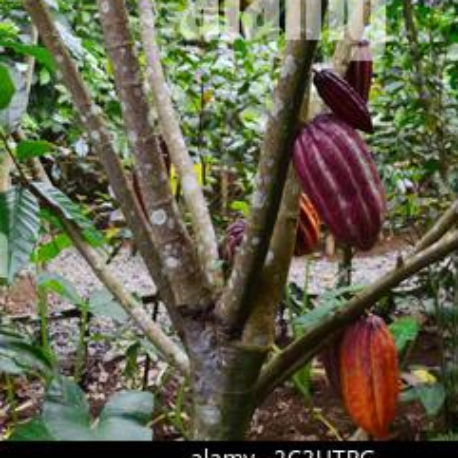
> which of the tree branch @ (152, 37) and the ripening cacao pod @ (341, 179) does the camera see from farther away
the tree branch
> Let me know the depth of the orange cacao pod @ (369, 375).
2.13 m
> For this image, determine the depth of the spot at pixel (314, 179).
1.86 m
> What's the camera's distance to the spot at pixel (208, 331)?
2.01 m
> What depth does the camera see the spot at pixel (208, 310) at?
2.01 m
